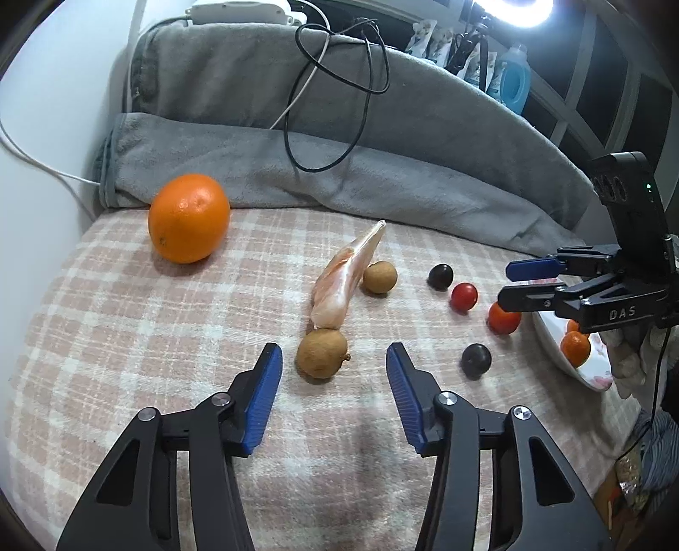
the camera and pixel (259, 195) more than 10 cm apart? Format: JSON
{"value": true}
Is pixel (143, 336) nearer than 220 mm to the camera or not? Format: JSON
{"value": true}
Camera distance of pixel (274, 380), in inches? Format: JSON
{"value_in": 4.0}
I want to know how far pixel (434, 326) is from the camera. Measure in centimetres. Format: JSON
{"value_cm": 19.4}
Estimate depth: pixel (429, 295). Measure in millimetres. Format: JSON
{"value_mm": 220}
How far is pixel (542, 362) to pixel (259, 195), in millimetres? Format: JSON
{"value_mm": 333}
